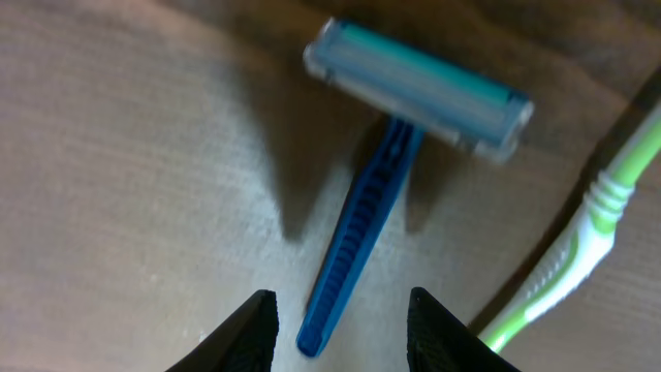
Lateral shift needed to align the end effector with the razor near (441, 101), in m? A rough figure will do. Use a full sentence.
Compared with the fingertips, the razor near (441, 101) sits off to the side by 0.02 meters to the right.
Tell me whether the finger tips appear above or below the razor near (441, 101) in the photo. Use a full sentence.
In the photo, the finger tips are below the razor near (441, 101).
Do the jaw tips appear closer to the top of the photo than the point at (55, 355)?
Yes.
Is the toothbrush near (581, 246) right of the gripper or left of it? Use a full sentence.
The toothbrush near (581, 246) lies to the gripper's right.
